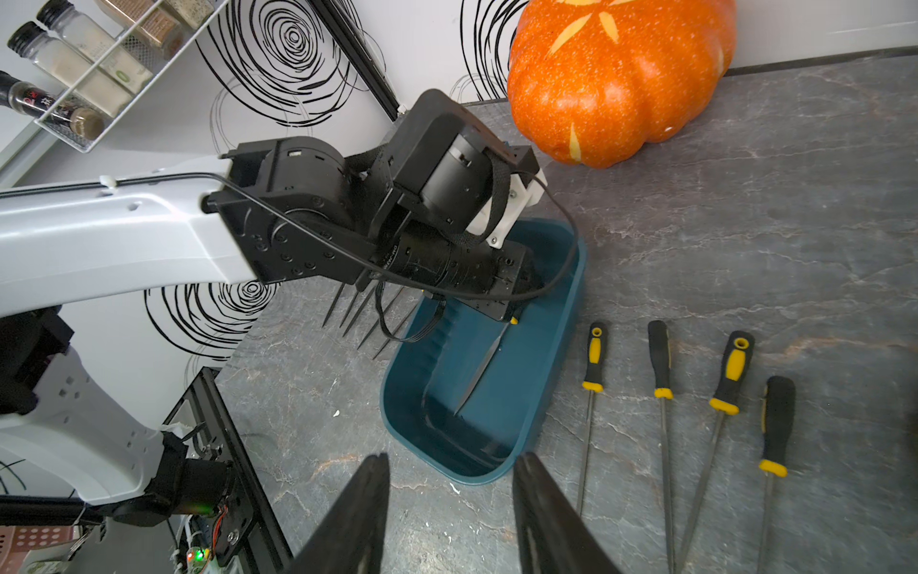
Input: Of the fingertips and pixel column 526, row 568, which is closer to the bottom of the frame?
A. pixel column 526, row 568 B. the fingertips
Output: A. pixel column 526, row 568
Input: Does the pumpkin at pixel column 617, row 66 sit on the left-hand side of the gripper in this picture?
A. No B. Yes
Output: A. No
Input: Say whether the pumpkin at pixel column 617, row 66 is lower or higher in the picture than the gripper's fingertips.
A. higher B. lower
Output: A. higher
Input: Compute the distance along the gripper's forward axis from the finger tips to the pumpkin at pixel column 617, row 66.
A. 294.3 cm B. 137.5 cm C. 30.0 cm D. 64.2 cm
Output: C. 30.0 cm
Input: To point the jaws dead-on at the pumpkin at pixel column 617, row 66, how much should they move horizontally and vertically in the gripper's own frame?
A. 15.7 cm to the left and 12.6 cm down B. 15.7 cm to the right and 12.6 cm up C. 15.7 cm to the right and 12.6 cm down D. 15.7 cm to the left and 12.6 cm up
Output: B. 15.7 cm to the right and 12.6 cm up
